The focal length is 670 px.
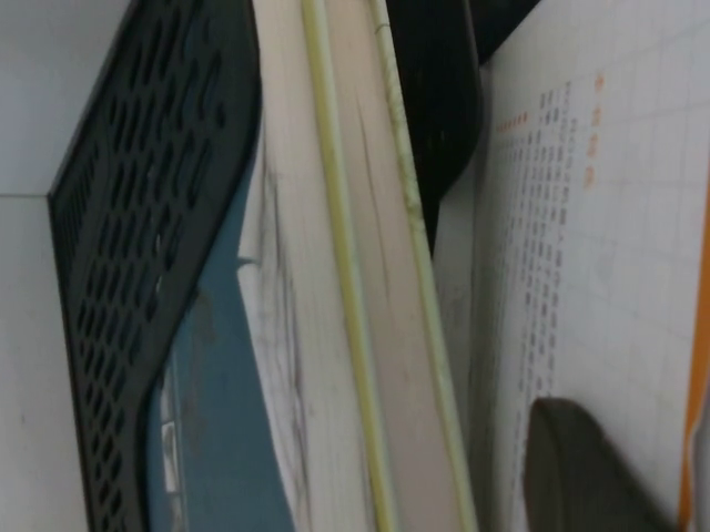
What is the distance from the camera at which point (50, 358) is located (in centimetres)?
39.9

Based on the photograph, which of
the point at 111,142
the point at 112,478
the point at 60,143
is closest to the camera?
the point at 111,142

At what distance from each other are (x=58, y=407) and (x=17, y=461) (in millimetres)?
36

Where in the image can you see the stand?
(155,177)

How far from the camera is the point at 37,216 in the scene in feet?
1.38

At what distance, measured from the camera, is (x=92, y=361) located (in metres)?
0.35

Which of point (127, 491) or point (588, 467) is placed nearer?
point (588, 467)

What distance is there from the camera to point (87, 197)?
0.34 metres

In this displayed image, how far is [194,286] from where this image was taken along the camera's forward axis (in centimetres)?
20.6

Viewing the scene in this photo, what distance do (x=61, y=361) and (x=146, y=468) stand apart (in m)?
0.15

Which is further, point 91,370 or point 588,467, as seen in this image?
point 91,370

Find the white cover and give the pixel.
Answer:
[599,222]

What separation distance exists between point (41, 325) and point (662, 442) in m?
0.39

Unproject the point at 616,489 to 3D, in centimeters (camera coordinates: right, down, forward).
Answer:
(3.2, 2.6, 8.1)

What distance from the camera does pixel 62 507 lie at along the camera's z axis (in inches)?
14.84

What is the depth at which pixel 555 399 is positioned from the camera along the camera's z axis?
10.9 centimetres

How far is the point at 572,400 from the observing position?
4.29 inches

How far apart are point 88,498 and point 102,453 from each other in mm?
57

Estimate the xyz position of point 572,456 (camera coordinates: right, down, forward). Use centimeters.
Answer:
(2.9, 2.4, 8.9)
